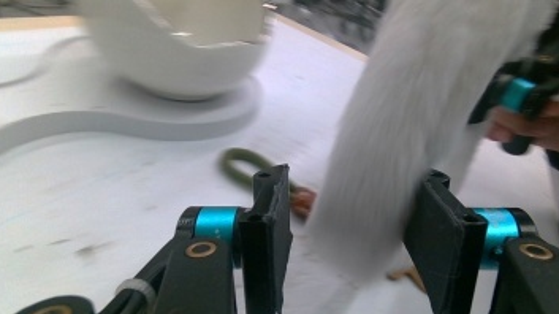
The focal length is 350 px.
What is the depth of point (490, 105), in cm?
17.5
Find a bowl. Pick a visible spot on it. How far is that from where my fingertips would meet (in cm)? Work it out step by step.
Where the fingertips would meet: pixel (346, 213), depth: about 11.4 cm
Bowl: pixel (182, 46), depth: about 21.9 cm
Forward = object depth - fingertip depth = 21.9 - 11.4 = 10.5 cm
Right of the fingertips: about -9.6 cm
Down from the fingertips: about -10.0 cm
Straight-line distance = sqrt(forward^2 + right^2 + down^2) = sqrt(10.5^2 + (-9.6)^2 + (-10.0)^2) = 17.4 cm
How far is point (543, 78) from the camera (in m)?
0.169
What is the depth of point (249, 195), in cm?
23.4
